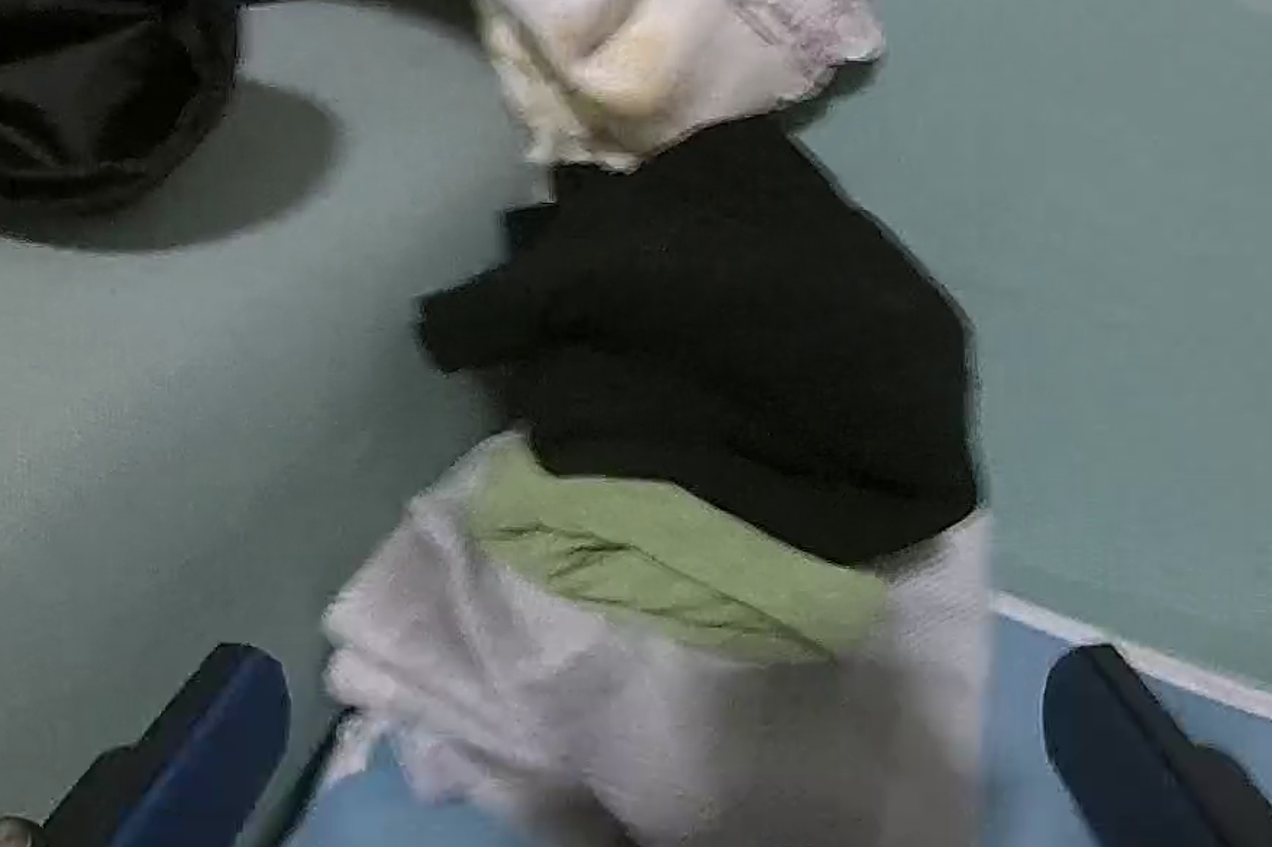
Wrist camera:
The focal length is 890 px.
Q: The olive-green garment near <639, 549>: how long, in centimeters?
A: 14.8 centimeters
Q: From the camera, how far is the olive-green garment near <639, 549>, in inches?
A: 11.9 inches
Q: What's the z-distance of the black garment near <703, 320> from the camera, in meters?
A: 0.301 meters
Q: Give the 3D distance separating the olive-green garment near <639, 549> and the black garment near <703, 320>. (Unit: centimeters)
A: 8.1 centimeters
